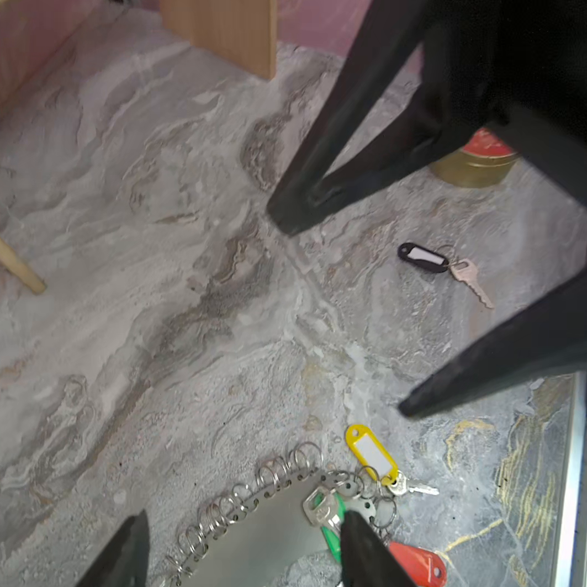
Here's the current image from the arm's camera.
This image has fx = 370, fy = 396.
lateral offset of the yellow tag from the gripper fingers?
Answer: 3.9in right
Advance the TCP 3in along its approach direction: would it remain short of the yellow tag? Yes or no?
Answer: yes
